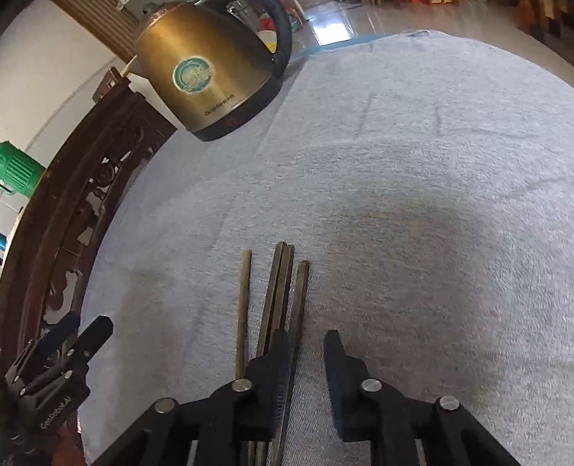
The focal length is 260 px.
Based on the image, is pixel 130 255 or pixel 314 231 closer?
pixel 314 231

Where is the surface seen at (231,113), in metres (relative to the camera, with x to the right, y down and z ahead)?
(-0.069, -0.149, 0.286)

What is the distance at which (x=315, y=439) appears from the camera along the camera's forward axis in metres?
0.101

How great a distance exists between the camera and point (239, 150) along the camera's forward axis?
270 mm

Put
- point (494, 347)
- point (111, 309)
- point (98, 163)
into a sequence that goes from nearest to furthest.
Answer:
1. point (494, 347)
2. point (111, 309)
3. point (98, 163)

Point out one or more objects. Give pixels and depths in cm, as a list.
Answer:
- kettle (207,73): 24.2 cm

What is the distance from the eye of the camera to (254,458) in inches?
4.24

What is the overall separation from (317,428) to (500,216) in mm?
158

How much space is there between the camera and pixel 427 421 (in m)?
0.053

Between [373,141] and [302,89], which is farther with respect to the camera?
[302,89]

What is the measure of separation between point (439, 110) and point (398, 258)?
0.140 meters

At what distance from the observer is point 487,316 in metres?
0.091

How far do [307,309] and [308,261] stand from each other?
30 mm

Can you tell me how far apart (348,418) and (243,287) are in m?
0.124

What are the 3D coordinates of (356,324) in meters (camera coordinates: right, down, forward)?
(0.036, 0.047, 0.125)

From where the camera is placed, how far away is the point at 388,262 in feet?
0.434

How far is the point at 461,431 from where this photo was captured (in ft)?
0.142

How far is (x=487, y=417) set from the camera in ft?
0.216
